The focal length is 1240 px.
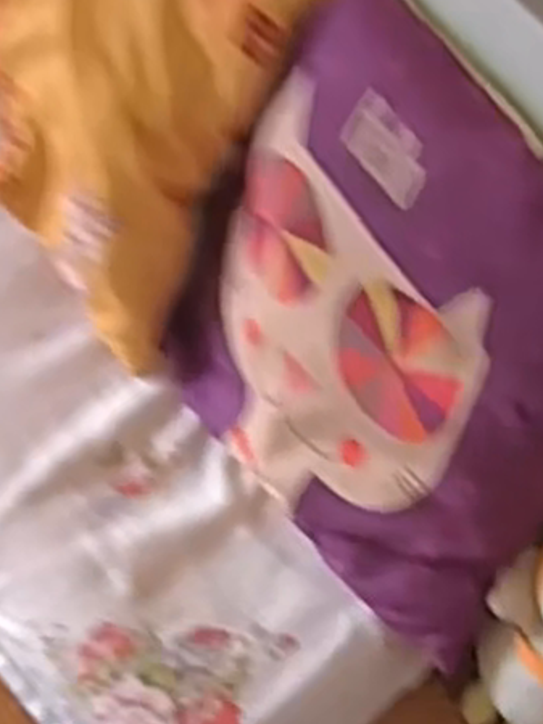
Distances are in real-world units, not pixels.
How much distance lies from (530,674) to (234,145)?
41.2 cm

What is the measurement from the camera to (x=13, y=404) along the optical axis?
947mm

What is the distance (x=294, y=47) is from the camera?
2.585 ft

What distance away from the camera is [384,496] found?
0.805 m

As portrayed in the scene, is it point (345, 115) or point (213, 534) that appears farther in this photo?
point (213, 534)

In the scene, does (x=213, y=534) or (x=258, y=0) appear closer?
(x=258, y=0)

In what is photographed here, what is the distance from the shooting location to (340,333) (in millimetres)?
793

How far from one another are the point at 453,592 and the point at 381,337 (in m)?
0.175

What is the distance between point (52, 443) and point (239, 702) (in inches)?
9.43

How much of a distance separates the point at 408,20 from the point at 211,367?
28.2 cm

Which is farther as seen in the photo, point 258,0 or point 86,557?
point 86,557

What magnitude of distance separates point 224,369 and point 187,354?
4.9 cm

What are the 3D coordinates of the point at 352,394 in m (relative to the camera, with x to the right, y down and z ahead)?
(0.052, 0.022, 0.800)

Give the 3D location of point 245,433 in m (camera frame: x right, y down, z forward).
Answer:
(-0.018, 0.051, 0.878)

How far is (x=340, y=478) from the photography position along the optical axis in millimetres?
824

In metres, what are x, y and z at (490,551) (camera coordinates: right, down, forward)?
(0.138, 0.119, 0.771)

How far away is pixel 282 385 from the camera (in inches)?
33.34

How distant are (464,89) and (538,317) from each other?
13.8 centimetres

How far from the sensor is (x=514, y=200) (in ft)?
2.299

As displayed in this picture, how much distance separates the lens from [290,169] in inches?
31.77

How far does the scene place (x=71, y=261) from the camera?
93.1 cm
